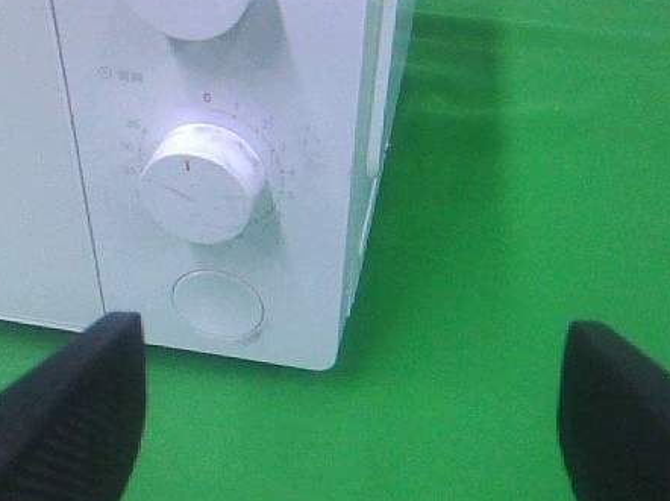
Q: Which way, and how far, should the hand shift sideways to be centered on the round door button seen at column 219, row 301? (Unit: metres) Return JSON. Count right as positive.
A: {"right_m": -0.050}
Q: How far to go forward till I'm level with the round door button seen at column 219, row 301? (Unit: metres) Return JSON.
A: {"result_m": 0.149}
